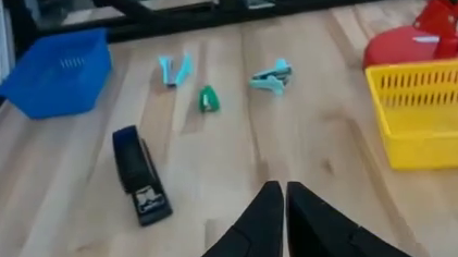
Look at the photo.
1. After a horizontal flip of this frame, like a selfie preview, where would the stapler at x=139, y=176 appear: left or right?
right
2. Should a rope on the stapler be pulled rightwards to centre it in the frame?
yes
